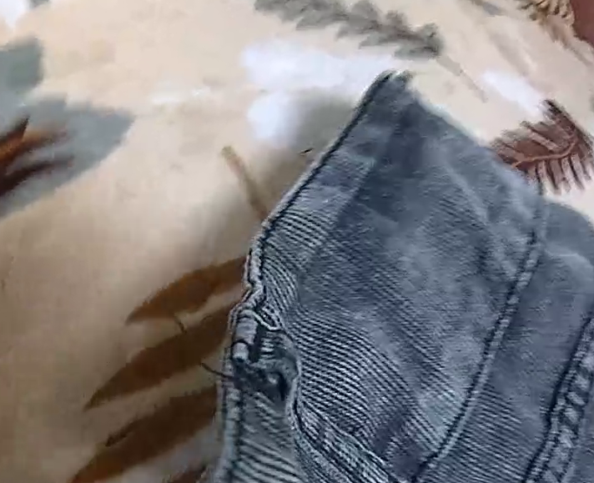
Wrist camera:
In this image, the depth of the surface at 89,263 is roughly 13.6 cm.
The surface at 430,193 and the surface at 179,317 sit about 7.8 cm from each other.
The actual distance between the surface at 89,263 and the surface at 329,428 is close to 8.1 cm.
The camera depth at the surface at 536,468 is 11.8 cm.
Seen from the camera, of the surface at 492,27 and the surface at 179,317 the further one is the surface at 492,27.
The actual distance between the surface at 536,468 and the surface at 492,27 is close to 34.0 cm.
